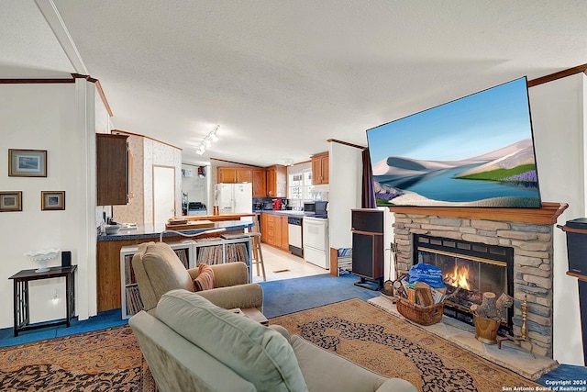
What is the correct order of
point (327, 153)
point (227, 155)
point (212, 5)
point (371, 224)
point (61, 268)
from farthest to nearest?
point (227, 155) → point (327, 153) → point (371, 224) → point (61, 268) → point (212, 5)

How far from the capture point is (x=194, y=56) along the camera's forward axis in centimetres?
230

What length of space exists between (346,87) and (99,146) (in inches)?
106

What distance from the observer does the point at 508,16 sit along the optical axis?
150 centimetres

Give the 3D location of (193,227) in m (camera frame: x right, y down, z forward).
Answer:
(-1.27, 0.40, 3.61)

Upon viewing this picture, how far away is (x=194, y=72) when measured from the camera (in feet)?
8.50

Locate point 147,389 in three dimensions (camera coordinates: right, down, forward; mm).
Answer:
(-982, 1299, 1899)

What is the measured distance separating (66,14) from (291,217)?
15.6 ft

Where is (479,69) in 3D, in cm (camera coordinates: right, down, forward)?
(138, -94, 210)

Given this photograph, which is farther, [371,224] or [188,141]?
[188,141]

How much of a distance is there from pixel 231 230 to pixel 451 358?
2.75 meters

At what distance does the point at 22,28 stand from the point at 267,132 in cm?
290

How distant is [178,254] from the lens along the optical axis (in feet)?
10.8

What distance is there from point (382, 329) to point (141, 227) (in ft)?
11.1

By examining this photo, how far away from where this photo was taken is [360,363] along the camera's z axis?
2.16m

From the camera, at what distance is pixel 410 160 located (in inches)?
114

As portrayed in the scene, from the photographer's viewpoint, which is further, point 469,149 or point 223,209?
point 223,209

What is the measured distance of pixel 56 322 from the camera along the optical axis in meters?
2.88

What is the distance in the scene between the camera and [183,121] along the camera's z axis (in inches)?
171

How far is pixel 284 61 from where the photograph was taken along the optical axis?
7.39ft

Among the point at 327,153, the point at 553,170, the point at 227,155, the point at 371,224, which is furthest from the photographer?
the point at 227,155

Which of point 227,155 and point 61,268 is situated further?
point 227,155

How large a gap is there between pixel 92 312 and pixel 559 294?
430 cm
